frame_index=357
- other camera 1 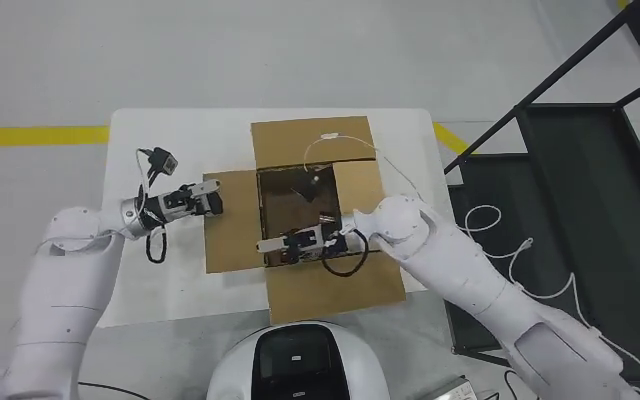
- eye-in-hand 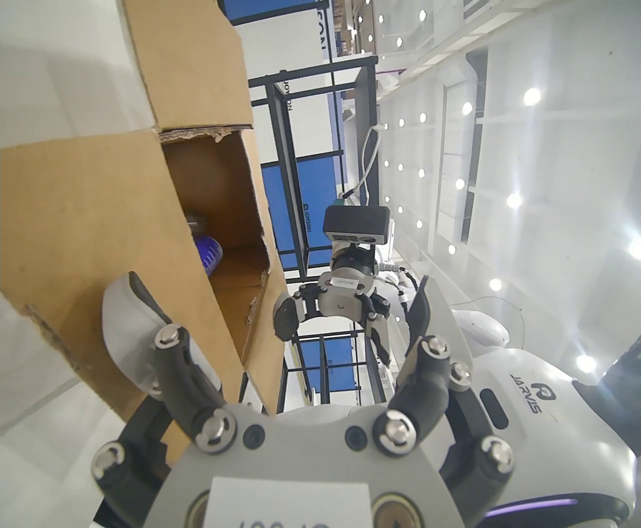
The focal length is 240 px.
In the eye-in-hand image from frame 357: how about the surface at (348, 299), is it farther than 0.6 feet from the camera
Yes.
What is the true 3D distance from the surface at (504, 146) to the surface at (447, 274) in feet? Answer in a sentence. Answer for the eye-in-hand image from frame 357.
The estimated distance from the surface at (447, 274) to the surface at (504, 146) is 9.1 feet.
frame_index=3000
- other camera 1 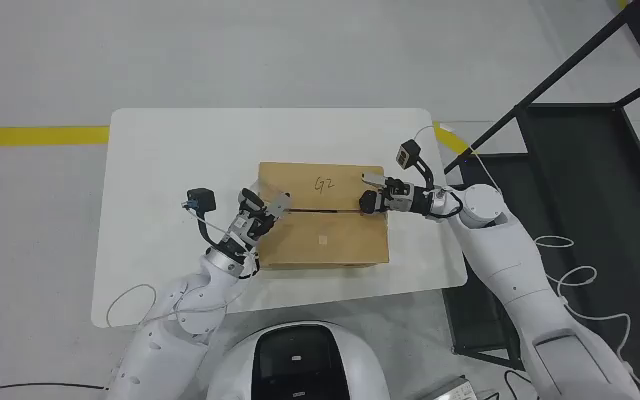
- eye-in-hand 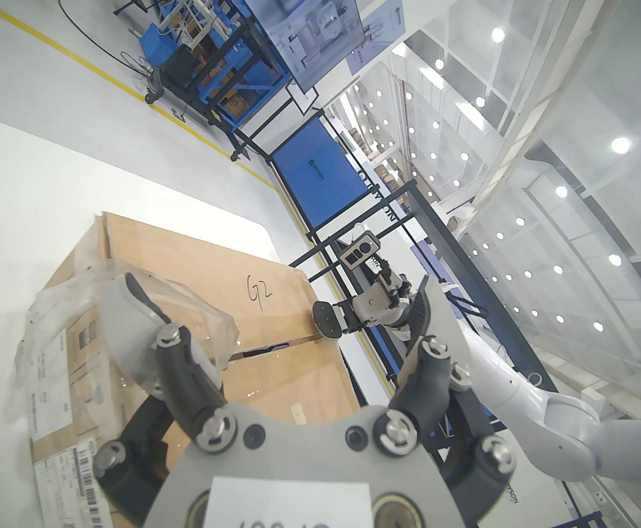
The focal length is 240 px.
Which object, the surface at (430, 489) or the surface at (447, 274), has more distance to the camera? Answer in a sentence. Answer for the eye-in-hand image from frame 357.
Between the surface at (430, 489) and the surface at (447, 274), the greater distance from the camera belongs to the surface at (447, 274).
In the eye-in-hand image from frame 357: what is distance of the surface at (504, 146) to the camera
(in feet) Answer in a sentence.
From the lens, the surface at (504, 146) is about 12.5 feet away.
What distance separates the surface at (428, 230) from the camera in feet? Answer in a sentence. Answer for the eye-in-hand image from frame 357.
The estimated depth of the surface at (428, 230) from the camera is 18.6 feet.
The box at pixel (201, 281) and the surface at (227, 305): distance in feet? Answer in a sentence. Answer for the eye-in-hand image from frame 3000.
The surface at (227, 305) lies at a distance from the box at pixel (201, 281) of about 0.1 feet.
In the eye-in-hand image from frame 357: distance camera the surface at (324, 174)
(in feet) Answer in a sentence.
The estimated depth of the surface at (324, 174) from the camera is 9.7 feet.
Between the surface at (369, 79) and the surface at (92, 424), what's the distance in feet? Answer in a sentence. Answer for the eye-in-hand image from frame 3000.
A straight line from the surface at (369, 79) to the surface at (92, 424) would be 18.6 feet long.
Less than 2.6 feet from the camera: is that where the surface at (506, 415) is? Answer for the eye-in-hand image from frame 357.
Yes.
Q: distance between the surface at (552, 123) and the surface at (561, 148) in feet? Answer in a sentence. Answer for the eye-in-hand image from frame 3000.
Going straight from the surface at (552, 123) to the surface at (561, 148) covers 1.4 feet.
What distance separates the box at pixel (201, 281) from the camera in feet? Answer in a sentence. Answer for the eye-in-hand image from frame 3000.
The box at pixel (201, 281) lies at roughly 0.7 feet from the camera.
